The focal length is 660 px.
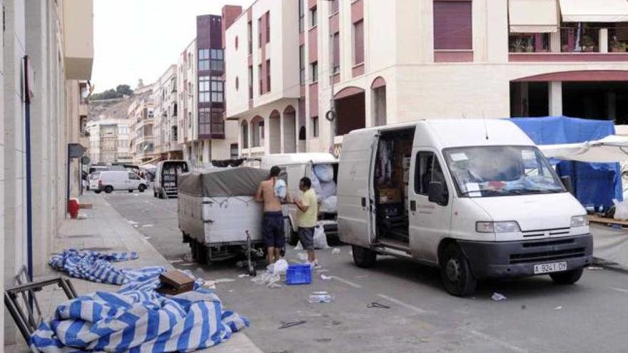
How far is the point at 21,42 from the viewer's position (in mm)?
7715

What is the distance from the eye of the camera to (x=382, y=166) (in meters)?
12.5

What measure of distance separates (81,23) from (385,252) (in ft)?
45.5

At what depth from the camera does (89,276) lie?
36.1 feet

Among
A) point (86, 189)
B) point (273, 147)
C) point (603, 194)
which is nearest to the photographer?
point (603, 194)

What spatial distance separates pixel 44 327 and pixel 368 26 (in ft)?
82.9

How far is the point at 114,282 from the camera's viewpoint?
10.7 metres

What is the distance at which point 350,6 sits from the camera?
3131 centimetres

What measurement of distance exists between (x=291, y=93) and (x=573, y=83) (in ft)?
52.4

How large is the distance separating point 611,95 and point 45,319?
102 ft

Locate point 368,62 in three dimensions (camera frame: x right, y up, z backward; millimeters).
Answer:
(2455, 5134, -29844)

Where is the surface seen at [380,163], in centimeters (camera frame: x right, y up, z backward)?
(125, 24, -1240)

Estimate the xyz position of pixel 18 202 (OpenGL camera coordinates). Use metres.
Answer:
(-3.18, -0.28, -7.15)

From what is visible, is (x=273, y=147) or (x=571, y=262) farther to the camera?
(x=273, y=147)

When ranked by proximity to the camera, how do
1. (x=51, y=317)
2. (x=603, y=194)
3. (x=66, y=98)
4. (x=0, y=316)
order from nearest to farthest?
(x=0, y=316) < (x=51, y=317) < (x=603, y=194) < (x=66, y=98)

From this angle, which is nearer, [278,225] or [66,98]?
[278,225]

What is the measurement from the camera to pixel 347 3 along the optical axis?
31.5 m

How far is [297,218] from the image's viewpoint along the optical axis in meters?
12.9

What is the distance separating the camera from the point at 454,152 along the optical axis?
998 cm

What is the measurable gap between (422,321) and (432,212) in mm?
2456

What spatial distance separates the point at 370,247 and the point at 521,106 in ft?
65.3

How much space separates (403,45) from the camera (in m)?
27.2

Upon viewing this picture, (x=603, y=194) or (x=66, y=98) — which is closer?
(x=603, y=194)
